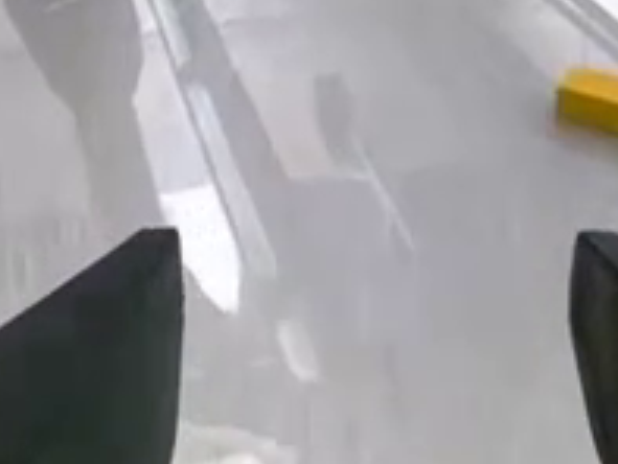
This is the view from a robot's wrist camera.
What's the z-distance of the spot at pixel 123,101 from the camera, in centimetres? approximately 49.1 cm
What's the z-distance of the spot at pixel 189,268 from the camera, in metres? approximately 0.394 m
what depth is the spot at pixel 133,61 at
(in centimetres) approximately 52.4 cm
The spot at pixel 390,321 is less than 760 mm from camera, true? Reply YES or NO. YES
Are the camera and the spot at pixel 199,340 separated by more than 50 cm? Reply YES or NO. NO
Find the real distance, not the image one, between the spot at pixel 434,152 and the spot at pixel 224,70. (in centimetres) approximately 12.5 cm
